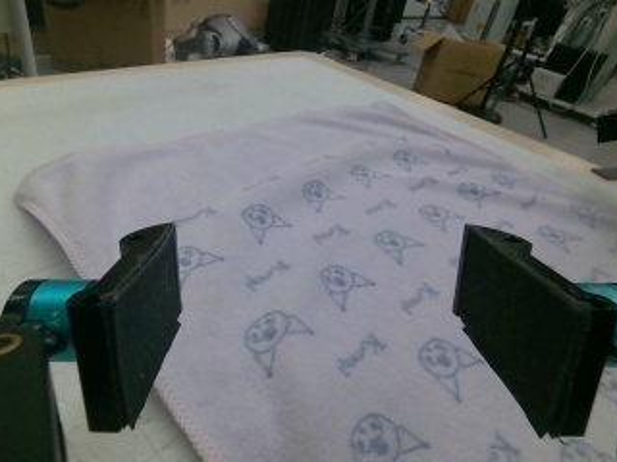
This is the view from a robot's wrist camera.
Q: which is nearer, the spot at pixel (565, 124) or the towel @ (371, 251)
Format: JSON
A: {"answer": "towel @ (371, 251)"}
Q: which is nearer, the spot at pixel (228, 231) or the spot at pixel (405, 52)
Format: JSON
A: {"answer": "spot at pixel (228, 231)"}
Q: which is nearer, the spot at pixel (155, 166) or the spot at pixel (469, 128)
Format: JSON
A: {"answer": "spot at pixel (155, 166)"}
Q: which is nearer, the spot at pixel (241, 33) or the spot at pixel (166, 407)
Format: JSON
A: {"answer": "spot at pixel (166, 407)"}
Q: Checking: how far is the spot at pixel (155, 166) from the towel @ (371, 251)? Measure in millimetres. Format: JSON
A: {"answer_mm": 150}
